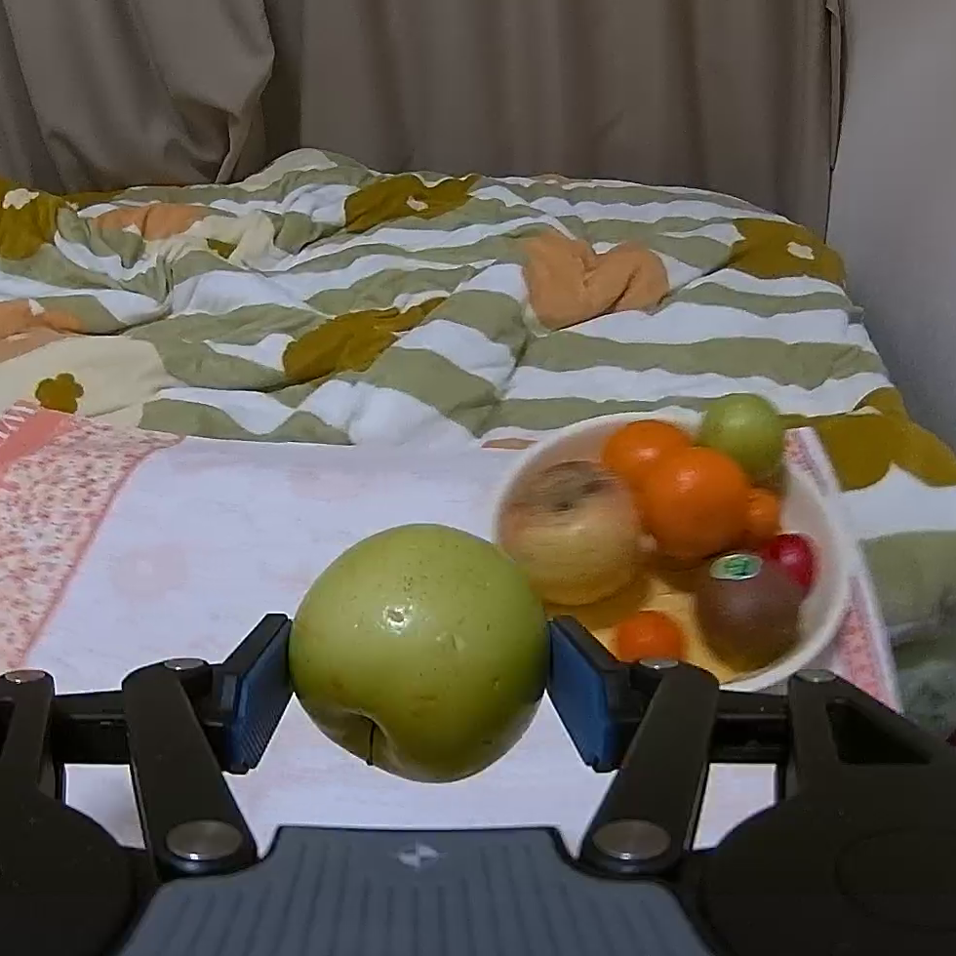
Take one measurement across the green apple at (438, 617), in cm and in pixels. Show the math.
Real size ≈ 4.6 cm
Edge pixels: (367, 760), (478, 538)
Size in pixels = √((478 − 367)² + (760 − 538)²) = 248 px
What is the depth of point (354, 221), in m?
1.205
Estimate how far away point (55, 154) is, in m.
1.386
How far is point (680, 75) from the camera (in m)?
1.261
